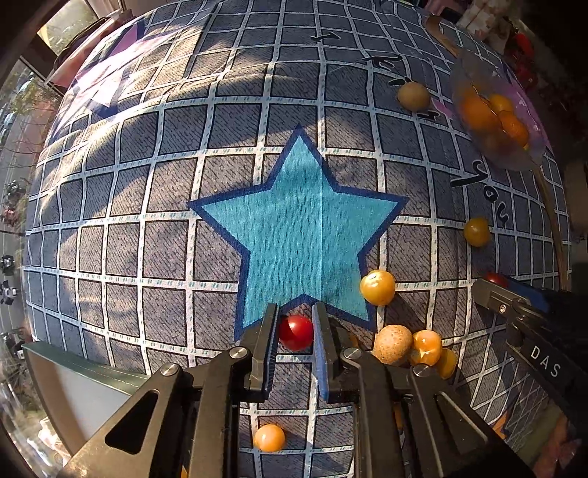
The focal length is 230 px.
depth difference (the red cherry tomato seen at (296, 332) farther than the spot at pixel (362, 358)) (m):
0.036
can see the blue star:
true
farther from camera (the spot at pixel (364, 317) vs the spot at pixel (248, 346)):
spot at pixel (364, 317)
